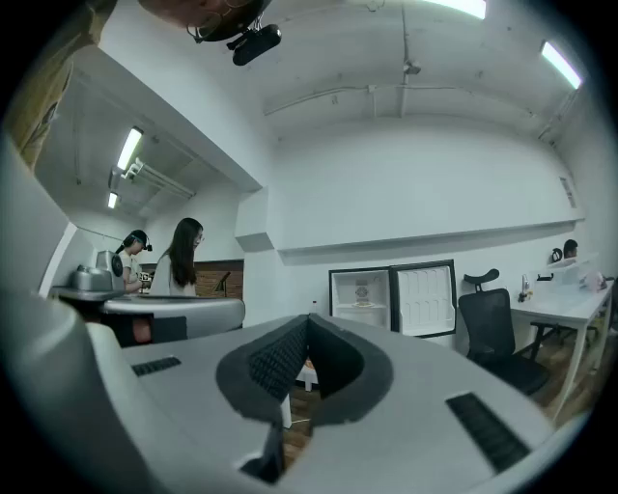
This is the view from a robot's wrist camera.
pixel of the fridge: (363,299)
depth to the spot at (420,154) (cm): 111
